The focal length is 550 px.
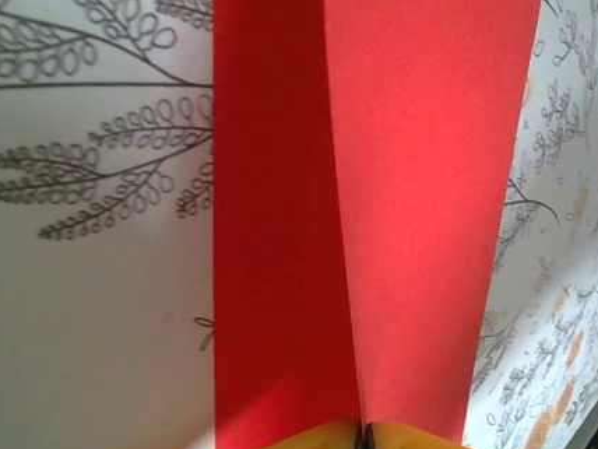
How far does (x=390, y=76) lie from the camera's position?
9.1 cm

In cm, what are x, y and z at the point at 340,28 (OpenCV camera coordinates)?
(0.6, -2.8, 7.8)

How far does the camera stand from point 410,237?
108 mm

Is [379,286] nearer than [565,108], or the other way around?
[379,286]

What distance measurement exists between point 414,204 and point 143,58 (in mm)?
58

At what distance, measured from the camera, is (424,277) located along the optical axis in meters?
0.118

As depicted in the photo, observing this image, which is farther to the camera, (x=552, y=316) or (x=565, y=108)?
(x=552, y=316)

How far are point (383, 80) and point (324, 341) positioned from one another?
0.143 ft

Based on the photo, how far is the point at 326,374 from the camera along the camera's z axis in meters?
0.088

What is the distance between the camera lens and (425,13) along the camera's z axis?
0.095 m

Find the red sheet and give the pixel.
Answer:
[393, 147]

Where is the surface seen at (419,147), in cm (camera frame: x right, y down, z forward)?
(2.3, -1.5, 10.3)

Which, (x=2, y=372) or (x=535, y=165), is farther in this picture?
(x=535, y=165)

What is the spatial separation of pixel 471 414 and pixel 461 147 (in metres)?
0.117

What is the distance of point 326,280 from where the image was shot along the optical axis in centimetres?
8.3

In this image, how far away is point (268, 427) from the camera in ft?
0.303

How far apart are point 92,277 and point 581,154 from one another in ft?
0.635

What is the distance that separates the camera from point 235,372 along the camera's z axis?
90 mm
